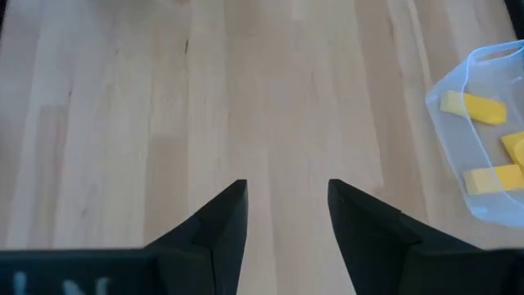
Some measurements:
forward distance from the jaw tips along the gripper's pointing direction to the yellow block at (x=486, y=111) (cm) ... 23.9
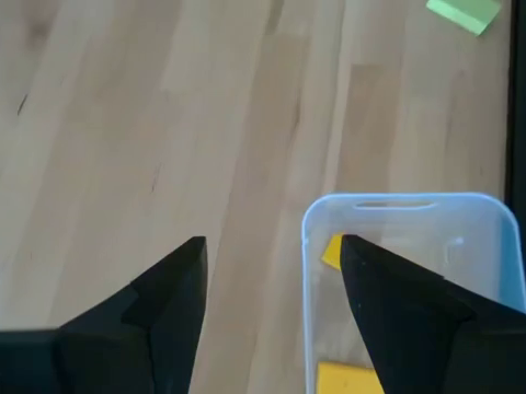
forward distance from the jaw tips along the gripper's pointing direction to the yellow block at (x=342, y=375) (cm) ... 11.3
